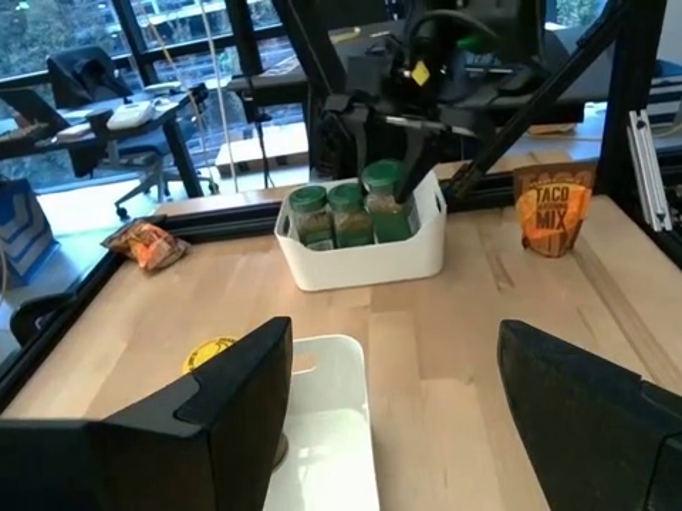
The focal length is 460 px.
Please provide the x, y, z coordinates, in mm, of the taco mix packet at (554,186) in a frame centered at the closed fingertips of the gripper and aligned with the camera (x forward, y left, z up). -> (381, -217, 98)
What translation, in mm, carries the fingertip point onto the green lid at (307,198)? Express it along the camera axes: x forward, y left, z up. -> (419, 50, 90)
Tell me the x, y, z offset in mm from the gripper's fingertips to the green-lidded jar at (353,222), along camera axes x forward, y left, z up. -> (407, -2, 61)
